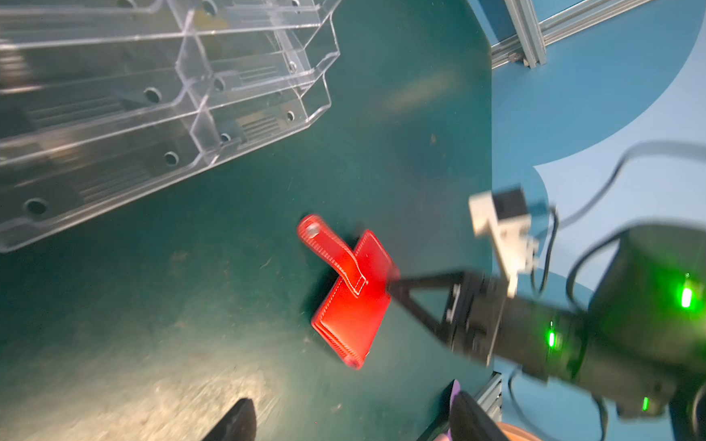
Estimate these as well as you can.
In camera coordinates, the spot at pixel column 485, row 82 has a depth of 59 cm.
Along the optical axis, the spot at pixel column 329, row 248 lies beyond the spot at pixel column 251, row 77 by 4 cm.
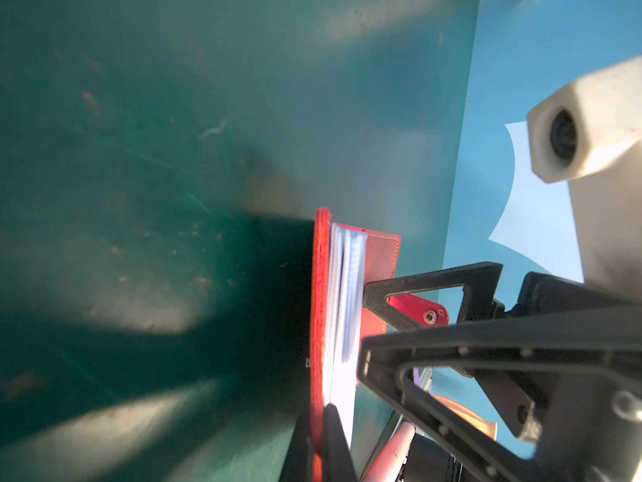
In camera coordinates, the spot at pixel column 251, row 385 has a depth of 10 cm.
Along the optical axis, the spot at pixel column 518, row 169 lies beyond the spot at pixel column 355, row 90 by 38 cm.
